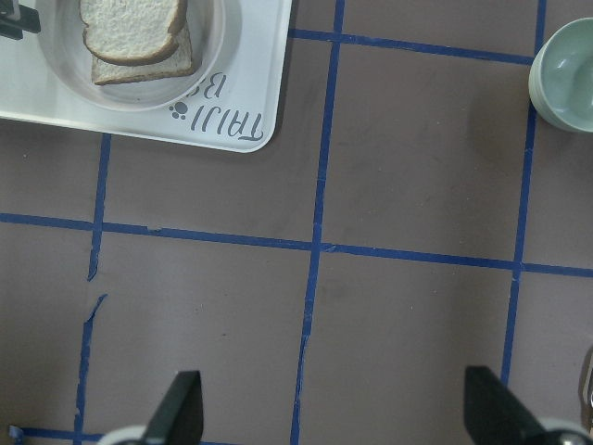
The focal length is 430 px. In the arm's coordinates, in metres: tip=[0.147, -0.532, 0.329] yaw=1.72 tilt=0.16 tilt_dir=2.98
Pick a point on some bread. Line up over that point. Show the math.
Bread: pixel (131, 32)
Where the gripper would land: (296, 286)
Error right in the image: about -0.164 m
Error up in the image: about 0.268 m
Image right, in the arm's axes = (cos(yaw), sin(yaw)) = (cos(1.72), sin(1.72)) = (-0.149, 0.989)
Image up, in the arm's axes = (-sin(yaw), cos(yaw)) = (-0.989, -0.149)
Move = error right * image right + error up * image up = -0.164 * (-0.149, 0.989) + 0.268 * (-0.989, -0.149) = (-0.241, -0.202) m
Target = tip + move = (0.147, -0.532) + (-0.241, -0.202) = (-0.094, -0.734) m
Length of the move = sqrt((-0.241)^2 + (-0.202)^2) = 0.314 m
Already lined up (within 0.02 m)? 0.314 >= 0.02, so no
